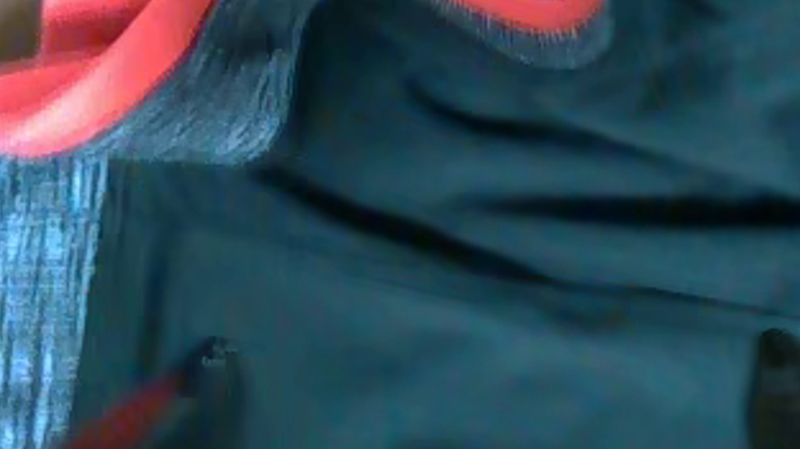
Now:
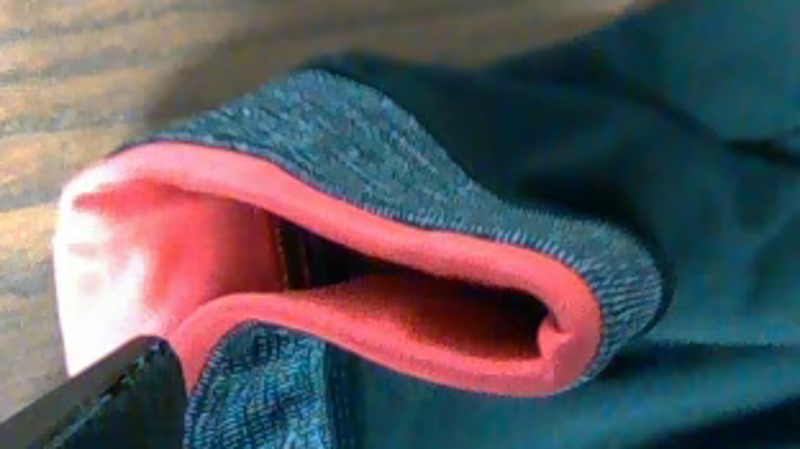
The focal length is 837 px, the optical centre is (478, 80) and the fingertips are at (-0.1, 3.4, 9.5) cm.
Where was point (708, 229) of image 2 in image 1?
[636, 33]
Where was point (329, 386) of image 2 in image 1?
[302, 43]
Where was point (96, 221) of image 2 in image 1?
out of view
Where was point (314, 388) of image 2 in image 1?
[292, 38]
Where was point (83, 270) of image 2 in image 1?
out of view
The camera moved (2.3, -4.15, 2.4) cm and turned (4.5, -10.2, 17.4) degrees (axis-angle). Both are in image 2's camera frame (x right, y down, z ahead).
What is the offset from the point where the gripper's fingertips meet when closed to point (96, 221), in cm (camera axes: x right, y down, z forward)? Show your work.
Same point in image 1: out of view, so can't triangulate
Depth by eye ≈ 14.9 cm
Right of the camera = (x − centre x) × depth / focal length = (96 − 478) × 14.9 / 837 = -6.8 cm
Down from the camera = (y − centre y) × depth / focal length = (221 − 80) × 14.9 / 837 = 2.5 cm
Offset = (right, down, depth) − fingertips = (-6.8, 2.5, 14.9) − (-0.1, 3.4, 9.5) = (-6.7, -0.9, 5.4) cm
If I closed now, would that point be between the fingertips? no
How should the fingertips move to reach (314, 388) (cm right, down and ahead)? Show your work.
Same point in image 1: (292, 38)
Lens distortion: small
With the camera's turn undone = (292, 38) rotated by (-4.5, 10.2, -17.4) degrees = (448, 137)
Parallax in y = 137 − 388 = -251 px
Pixels from centre = 137 − 80 = 57 px
Depth = (focal length × move down − pixels from centre × move ahead) / parallax = (837 × (-4.15) − 57 × 2.4) / (-251) = (-3473.55 − 136.8) / (-251) = -3610.35 / (-251) = 14.4 cm
Right of the camera = (x − centre x) × depth / focal length = (314 − 478) × 14.4 / 837 = -2.8 cm
Down from the camera = (y − centre y) × depth / focal length = (388 − 80) × 14.4 / 837 = 5.3 cm
Offset = (right, down, depth) − fingertips = (-2.8, 5.3, 14.4) − (-0.1, 3.4, 9.5) = (-2.7, 1.9, 4.9) cm
If I closed now, would that point be between the fingertips? no
